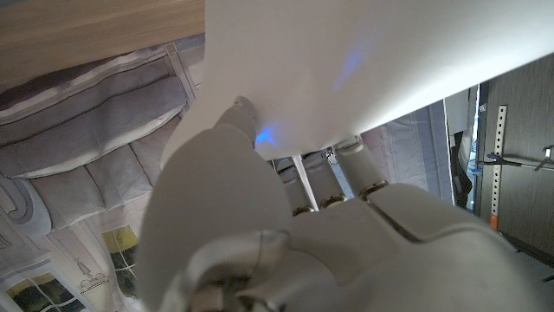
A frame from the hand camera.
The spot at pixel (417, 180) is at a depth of seven hundred eighteen millimetres.
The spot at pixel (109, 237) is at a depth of six hundred fifty-three millimetres.
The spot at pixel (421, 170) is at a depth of seven hundred ten millimetres.
